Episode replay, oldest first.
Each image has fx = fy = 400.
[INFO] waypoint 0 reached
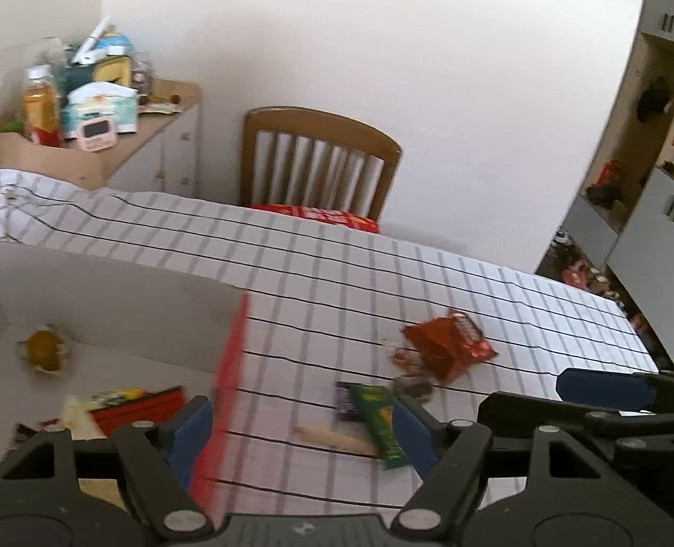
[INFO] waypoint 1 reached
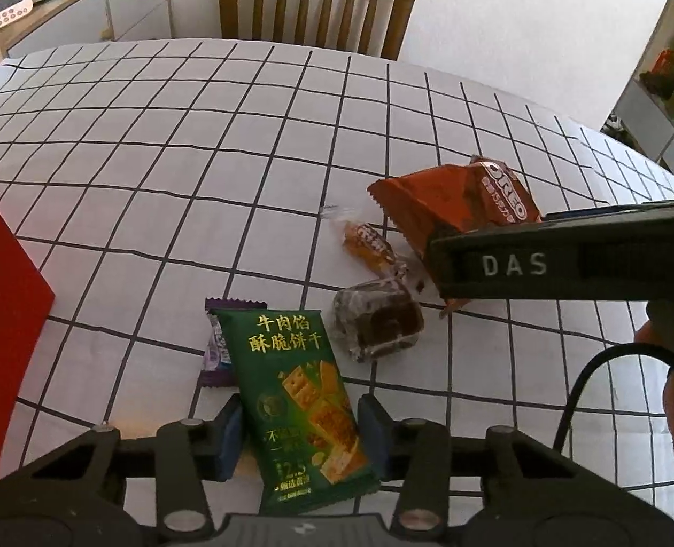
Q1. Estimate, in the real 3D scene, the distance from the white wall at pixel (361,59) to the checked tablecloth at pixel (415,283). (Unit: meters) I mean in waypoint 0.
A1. ~0.762 m

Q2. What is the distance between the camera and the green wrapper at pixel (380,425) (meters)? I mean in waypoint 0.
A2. ~0.325 m

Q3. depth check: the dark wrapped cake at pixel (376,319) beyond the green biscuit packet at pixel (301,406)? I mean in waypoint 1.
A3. Yes

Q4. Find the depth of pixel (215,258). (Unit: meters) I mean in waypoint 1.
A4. ~0.204 m

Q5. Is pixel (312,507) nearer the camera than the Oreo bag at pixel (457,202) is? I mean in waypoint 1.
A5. Yes

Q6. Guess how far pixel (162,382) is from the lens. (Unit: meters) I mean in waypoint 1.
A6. ~0.162 m

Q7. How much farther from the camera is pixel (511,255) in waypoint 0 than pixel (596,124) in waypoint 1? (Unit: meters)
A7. 0.395 m

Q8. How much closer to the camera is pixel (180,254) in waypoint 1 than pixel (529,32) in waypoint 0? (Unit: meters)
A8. 0.723 m

